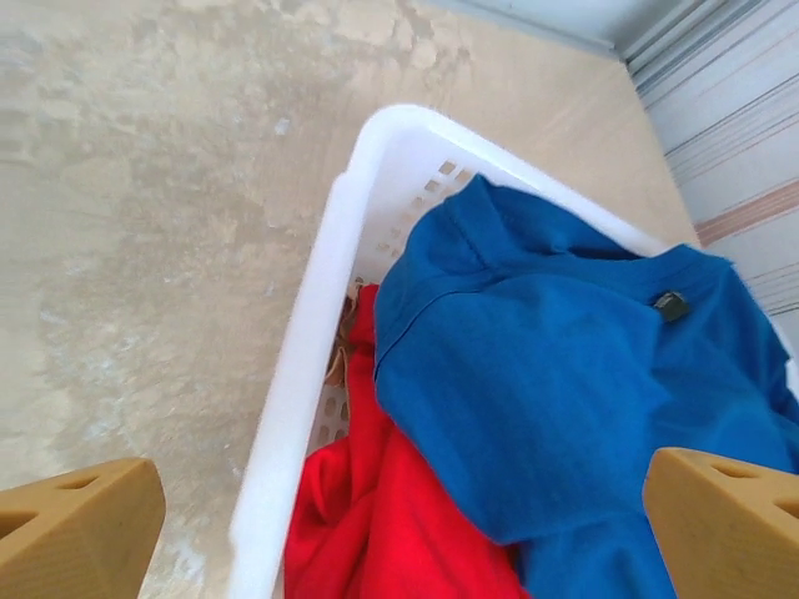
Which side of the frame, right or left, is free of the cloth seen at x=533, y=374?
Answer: left
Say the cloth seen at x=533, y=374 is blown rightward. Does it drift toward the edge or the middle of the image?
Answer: the edge
